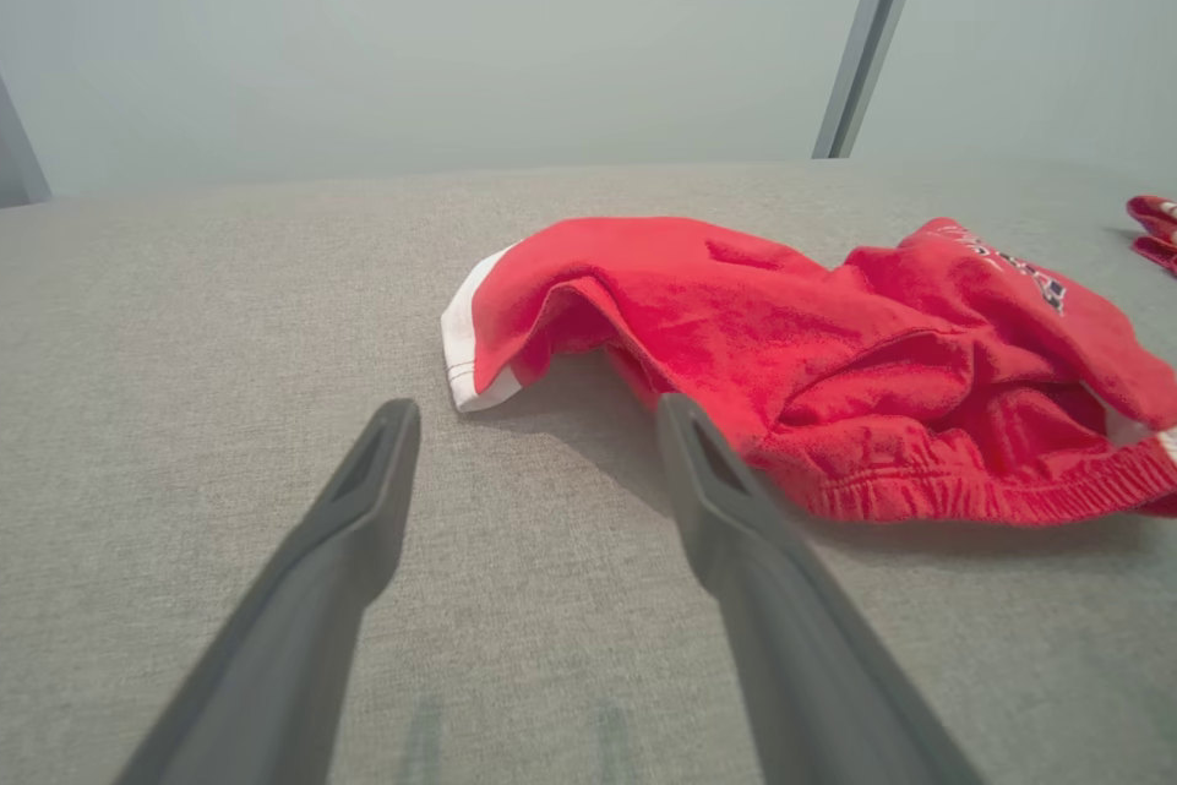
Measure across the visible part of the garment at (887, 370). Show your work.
Physical span ≈ 25.9 cm
Edges: (449, 369), (1173, 372)
Span in pixels = √((1173 − 449)² + (372 − 369)²) = 724 px
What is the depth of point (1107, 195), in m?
0.465
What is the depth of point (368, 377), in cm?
24.7
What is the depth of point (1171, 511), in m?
0.188
